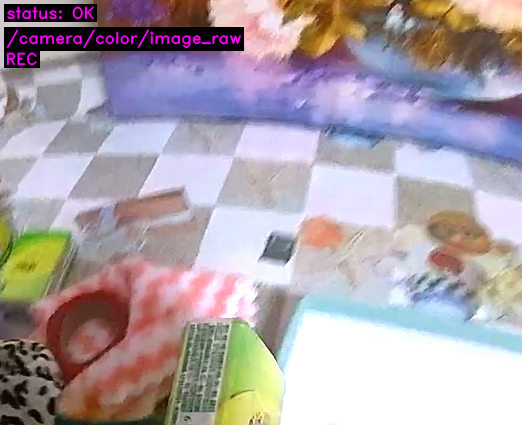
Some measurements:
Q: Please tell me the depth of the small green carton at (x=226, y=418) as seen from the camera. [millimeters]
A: About 110 mm.
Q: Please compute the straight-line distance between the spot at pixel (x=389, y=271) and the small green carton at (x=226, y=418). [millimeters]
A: About 213 mm.
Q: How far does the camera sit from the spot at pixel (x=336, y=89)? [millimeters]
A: About 396 mm.
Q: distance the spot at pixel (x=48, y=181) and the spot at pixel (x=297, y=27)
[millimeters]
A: About 264 mm.
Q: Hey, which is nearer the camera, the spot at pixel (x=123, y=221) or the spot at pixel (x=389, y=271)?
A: The spot at pixel (x=389, y=271).
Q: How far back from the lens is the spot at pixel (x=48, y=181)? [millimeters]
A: About 400 mm.
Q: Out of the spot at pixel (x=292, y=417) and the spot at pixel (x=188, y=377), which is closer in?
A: The spot at pixel (x=188, y=377).
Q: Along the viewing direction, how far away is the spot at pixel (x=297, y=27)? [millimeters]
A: About 377 mm.
